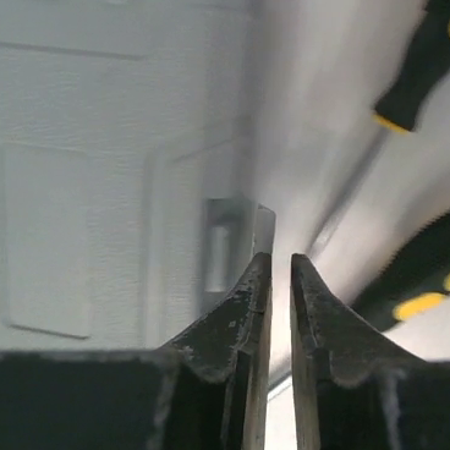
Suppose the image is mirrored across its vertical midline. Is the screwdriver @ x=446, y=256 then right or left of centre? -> left
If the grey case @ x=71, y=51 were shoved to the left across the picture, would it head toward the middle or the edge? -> the edge
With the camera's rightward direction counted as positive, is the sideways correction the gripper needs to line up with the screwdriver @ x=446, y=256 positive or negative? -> positive
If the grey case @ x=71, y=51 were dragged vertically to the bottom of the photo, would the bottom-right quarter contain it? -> no
